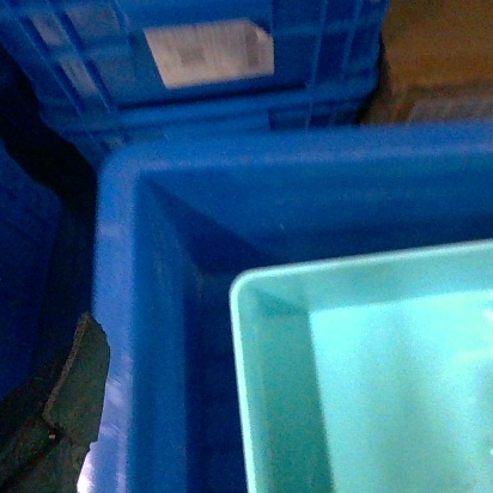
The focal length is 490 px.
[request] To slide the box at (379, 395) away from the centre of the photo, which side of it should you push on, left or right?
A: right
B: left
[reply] B
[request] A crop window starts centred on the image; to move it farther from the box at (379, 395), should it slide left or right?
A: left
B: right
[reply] A
